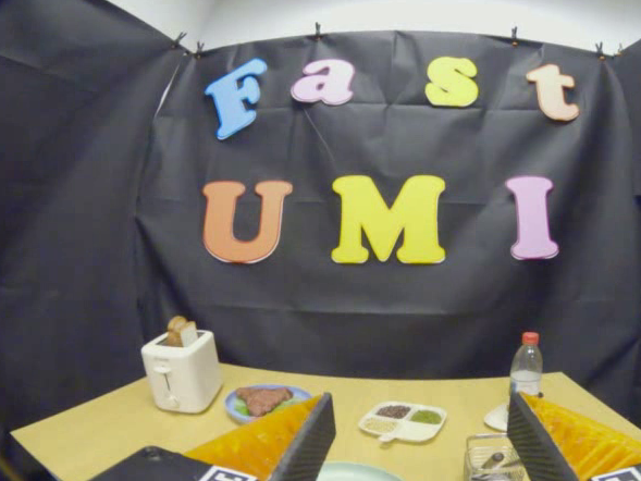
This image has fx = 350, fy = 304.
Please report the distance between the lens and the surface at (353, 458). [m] 0.493m from the camera.
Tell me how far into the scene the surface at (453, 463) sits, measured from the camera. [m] The surface at (453, 463) sits about 0.440m away.
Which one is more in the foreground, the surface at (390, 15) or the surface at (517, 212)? Looks like the surface at (517, 212).
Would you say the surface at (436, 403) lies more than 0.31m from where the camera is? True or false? true
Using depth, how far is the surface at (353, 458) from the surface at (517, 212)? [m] Estimated: 0.924m.
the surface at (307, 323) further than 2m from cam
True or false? false
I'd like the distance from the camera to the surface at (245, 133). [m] Somewhere near 1.228m.
